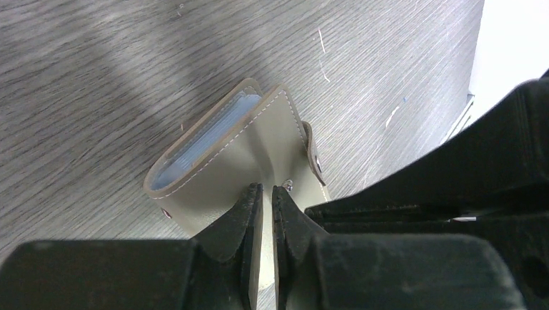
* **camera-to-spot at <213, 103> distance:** 143 mm
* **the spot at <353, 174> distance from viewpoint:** 277 mm
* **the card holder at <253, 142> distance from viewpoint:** 137 mm
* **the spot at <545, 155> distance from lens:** 61 mm
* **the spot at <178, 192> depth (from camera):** 122 mm
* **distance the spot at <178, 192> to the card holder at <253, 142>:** 38 mm
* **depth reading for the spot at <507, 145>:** 69 mm
